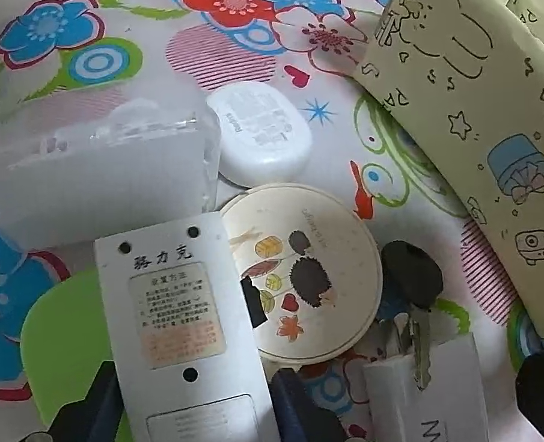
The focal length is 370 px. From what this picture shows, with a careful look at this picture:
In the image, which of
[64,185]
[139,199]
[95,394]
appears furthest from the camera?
[139,199]

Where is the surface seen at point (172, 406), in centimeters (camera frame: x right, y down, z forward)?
(-2.7, 5.3, 9.3)

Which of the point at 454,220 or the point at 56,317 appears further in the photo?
the point at 454,220

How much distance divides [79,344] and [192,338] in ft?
0.157

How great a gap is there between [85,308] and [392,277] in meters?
0.123

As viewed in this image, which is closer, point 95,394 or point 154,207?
point 95,394

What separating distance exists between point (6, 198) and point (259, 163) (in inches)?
3.77

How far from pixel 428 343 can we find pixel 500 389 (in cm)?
7.8

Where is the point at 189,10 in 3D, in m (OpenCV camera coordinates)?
(-0.046, -0.142, 0.213)

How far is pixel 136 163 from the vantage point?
11.2cm

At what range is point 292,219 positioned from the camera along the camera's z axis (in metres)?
0.150

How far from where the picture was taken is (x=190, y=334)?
0.338ft

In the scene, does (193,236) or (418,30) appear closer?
(193,236)

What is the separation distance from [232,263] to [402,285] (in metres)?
0.075

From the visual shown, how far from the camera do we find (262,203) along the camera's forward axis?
151 mm

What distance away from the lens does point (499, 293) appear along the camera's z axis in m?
0.171

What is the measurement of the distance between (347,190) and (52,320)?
139 mm

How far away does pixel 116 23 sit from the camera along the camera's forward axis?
0.198 metres

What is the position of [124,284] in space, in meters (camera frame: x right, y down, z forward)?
(-0.045, 0.019, 0.105)

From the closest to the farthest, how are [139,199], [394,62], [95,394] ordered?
[95,394], [139,199], [394,62]

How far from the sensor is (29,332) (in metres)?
0.112

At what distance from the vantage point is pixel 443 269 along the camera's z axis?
16.7cm

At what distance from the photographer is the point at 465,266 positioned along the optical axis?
0.171 metres
